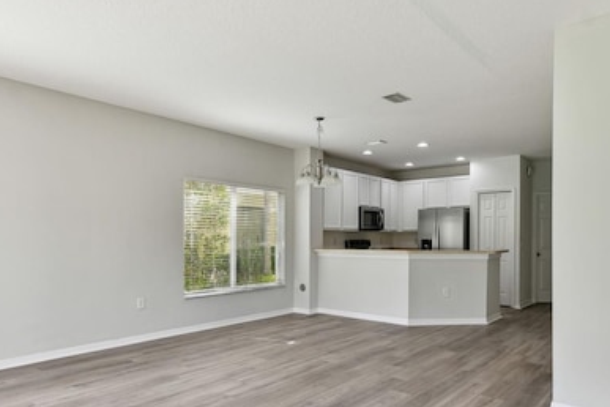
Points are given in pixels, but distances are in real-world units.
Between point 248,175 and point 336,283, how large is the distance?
2.11 m

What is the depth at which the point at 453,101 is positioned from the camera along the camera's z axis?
471cm

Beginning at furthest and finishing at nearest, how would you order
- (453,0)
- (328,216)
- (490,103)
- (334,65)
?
(328,216), (490,103), (334,65), (453,0)

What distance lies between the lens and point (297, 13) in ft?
9.60

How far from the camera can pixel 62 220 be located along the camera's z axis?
444cm

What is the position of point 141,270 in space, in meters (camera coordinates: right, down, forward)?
(-1.84, 0.77, 5.06)

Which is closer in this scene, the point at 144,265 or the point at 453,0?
the point at 453,0

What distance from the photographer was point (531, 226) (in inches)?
308

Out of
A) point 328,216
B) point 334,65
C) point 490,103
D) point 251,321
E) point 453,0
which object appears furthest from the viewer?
point 328,216

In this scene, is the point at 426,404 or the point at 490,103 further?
the point at 490,103

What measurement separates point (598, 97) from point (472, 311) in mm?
3804

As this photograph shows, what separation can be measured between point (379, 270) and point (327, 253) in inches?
38.4

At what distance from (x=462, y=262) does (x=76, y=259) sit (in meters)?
4.69

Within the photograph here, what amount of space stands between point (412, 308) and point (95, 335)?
152 inches

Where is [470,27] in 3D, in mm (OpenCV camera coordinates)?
(1121, -1172, 3089)

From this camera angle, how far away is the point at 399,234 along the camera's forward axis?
9340mm

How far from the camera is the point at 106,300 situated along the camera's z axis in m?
4.73

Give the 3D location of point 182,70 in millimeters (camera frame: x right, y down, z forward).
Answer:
(-1024, -1102, 3898)

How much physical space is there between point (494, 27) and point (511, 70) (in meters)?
0.89

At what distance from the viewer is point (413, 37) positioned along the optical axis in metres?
3.24

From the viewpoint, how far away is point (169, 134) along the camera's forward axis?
5.45 m

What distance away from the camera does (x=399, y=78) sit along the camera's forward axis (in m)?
4.04

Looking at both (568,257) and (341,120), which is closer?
(568,257)
